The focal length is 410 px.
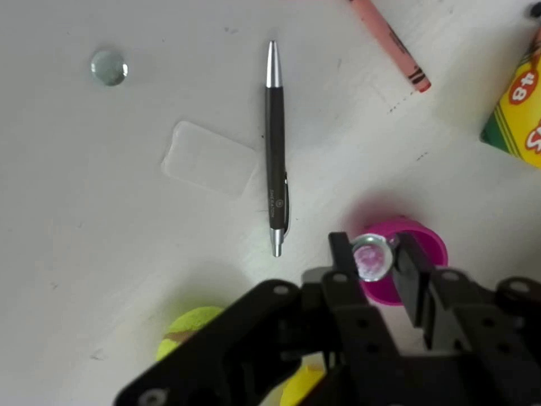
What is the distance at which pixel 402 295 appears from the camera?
0.154 meters

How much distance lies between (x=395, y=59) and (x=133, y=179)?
175 mm

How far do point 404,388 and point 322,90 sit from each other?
201 mm

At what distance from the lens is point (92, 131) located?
0.253m

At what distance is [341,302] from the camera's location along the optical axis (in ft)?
0.370

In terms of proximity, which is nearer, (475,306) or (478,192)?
(475,306)

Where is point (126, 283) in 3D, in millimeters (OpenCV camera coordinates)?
(-99, 56, 294)

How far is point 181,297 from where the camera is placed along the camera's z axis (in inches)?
11.79

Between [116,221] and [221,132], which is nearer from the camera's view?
[221,132]

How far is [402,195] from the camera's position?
0.274 metres

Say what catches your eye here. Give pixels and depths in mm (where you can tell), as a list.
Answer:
- pink crayon [391,47]: 236 mm
- clear gem [372,262]
- pink bowl [435,242]: 249 mm
- pen [275,152]: 253 mm

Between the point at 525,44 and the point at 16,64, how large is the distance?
29.2 cm

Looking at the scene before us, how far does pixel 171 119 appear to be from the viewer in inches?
9.88

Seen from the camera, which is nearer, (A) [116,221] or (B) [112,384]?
(A) [116,221]

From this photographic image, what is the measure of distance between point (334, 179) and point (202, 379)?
0.643ft

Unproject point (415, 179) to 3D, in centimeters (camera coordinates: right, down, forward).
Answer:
(9.6, -1.6, 27.0)

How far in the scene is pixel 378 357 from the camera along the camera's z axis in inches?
3.34

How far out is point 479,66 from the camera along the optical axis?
243mm
